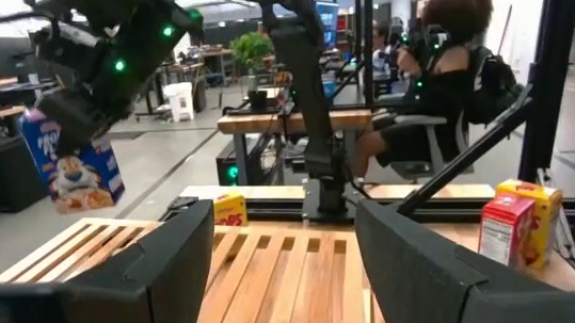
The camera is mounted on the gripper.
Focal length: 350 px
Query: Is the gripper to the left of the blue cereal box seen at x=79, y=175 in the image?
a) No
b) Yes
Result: a) No
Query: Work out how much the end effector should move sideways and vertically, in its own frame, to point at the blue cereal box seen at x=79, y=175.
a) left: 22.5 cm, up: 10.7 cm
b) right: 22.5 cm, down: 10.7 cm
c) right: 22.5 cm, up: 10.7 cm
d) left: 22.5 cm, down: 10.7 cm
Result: d) left: 22.5 cm, down: 10.7 cm
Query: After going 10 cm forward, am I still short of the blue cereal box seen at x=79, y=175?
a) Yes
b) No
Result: a) Yes
